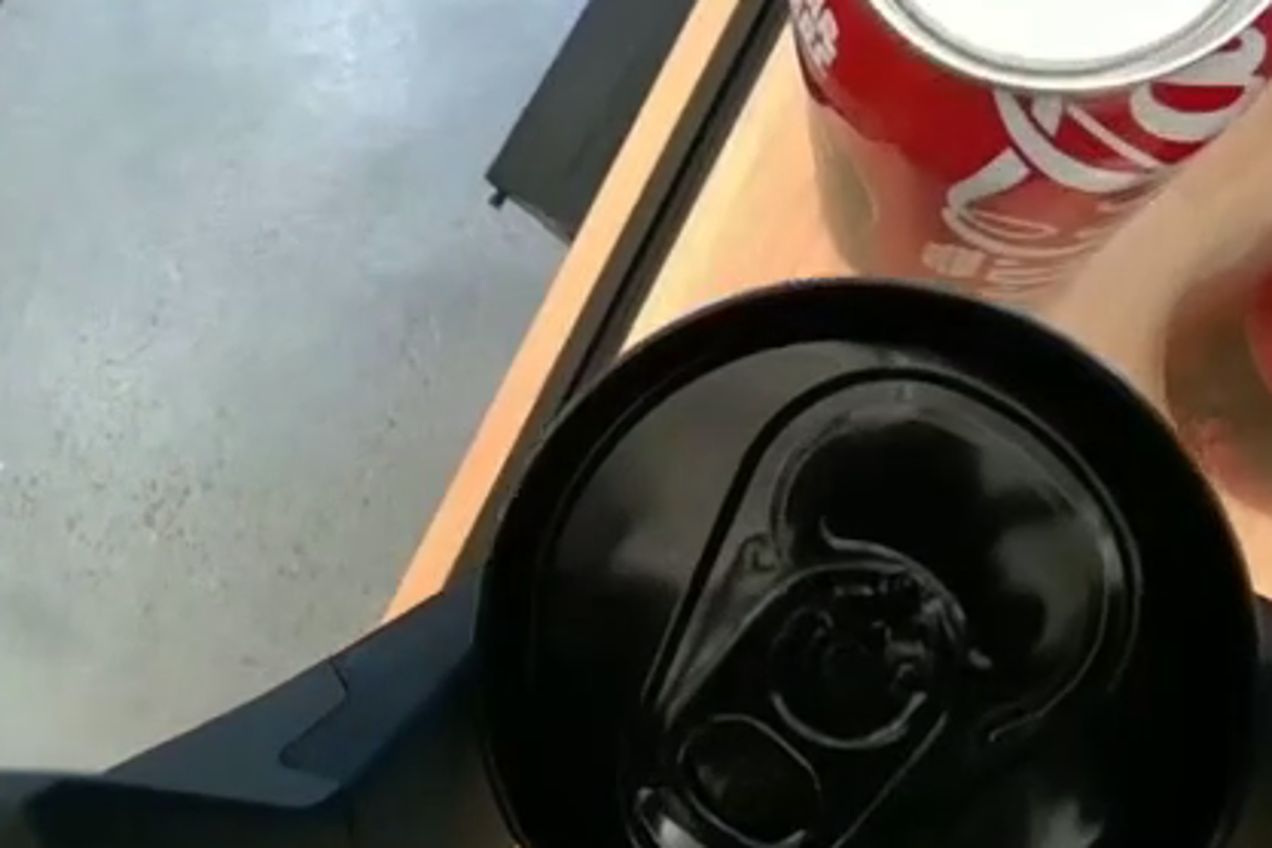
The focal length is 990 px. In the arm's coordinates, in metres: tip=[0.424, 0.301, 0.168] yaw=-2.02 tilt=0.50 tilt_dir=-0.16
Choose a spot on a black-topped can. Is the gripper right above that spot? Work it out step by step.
Black-topped can: at (870, 663)
Where the gripper would land: (789, 595)
Error right in the image ≈ 0.009 m
Error up in the image ≈ -0.005 m
Image right, in the arm's axes = (cos(yaw), sin(yaw)) = (cos(-2.02), sin(-2.02)) = (-0.434, -0.901)
Image up, in the arm's axes = (-sin(yaw), cos(yaw)) = (0.901, -0.434)
Move = error right × image right + error up × image up = 0.009 × (-0.434, -0.901) + (-0.005) × (0.901, -0.434) = (-0.008, -0.006) m
New position = tip + move = (0.424, 0.301) + (-0.008, -0.006) = (0.416, 0.295) m
Distance to move = √((-0.008)² + (-0.006)²) = 0.010 m
Lined up (within 0.02 m)? 0.010 < 0.02, so yes
